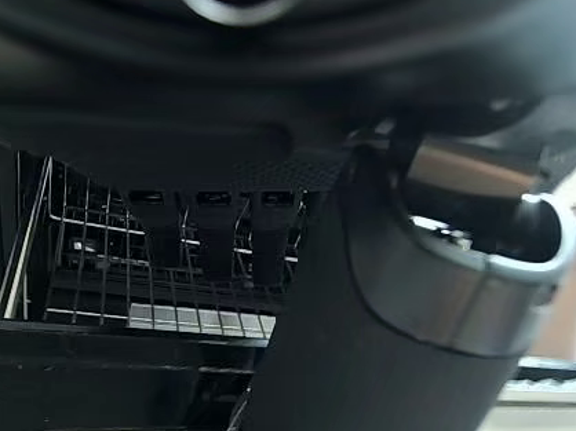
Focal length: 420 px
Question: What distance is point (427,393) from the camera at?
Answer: approximately 6.6cm

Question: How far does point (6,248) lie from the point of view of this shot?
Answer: approximately 39.0cm

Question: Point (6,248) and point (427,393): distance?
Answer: approximately 44.3cm

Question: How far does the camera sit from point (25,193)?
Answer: approximately 37.1cm

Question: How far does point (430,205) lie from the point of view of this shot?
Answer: approximately 6.4cm

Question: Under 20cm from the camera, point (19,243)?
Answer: no

